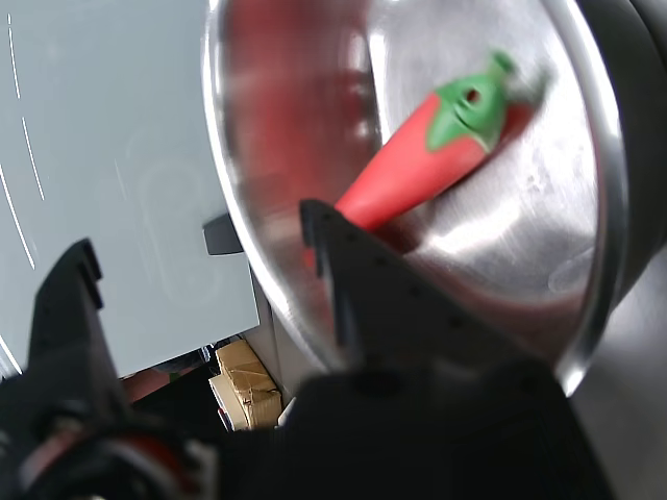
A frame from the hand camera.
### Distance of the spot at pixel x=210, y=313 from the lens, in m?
0.561

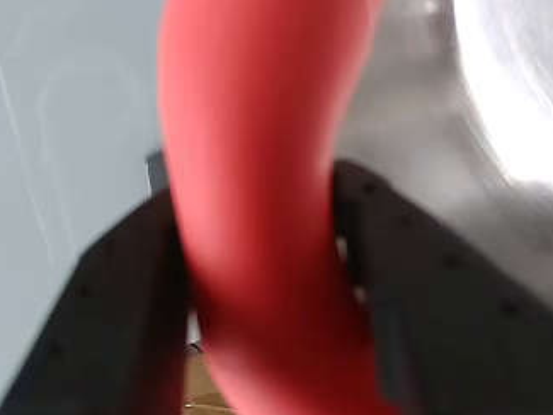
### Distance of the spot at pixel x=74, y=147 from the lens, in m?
0.460

